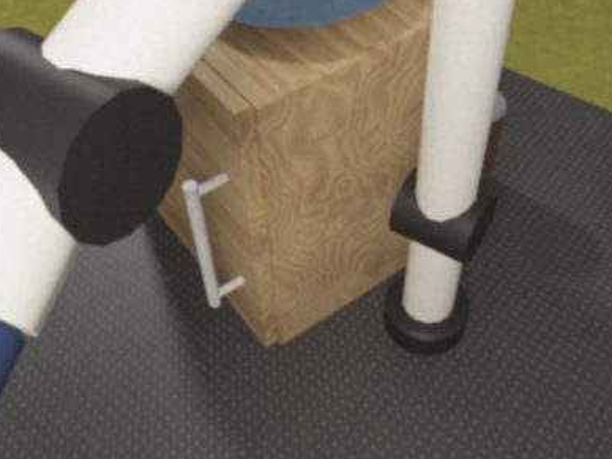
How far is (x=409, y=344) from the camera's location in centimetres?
67.8

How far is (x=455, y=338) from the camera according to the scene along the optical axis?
67.3cm

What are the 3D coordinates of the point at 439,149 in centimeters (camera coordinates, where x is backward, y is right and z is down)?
(-50.2, 9.3, -5.6)

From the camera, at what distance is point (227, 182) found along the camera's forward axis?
550 millimetres

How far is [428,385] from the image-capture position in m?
0.668

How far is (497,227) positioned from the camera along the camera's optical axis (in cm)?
78.7

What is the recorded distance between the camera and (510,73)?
959 millimetres

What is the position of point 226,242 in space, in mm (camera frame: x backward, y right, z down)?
(-634, -70, 11)

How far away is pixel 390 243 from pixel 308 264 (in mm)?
107

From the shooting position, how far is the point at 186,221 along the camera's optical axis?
721 millimetres

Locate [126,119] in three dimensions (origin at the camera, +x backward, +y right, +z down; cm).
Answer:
(-24.0, -6.0, -3.7)

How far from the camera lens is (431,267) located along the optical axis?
1.996 ft

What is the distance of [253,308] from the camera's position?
665mm
